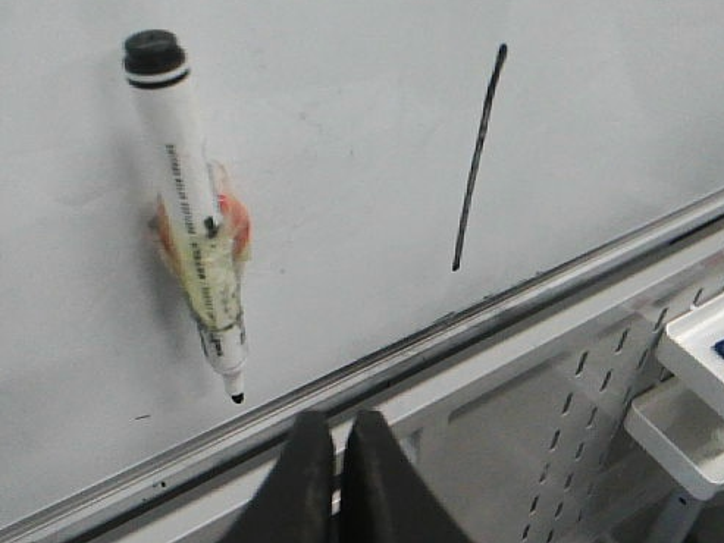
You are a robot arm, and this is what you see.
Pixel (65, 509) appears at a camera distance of twenty-seven centimetres.
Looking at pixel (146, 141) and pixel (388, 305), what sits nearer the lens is pixel (146, 141).
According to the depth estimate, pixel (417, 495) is nine centimetres from the camera.
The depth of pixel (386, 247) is twenty-nine centimetres.
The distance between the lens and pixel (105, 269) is twenty-two centimetres.
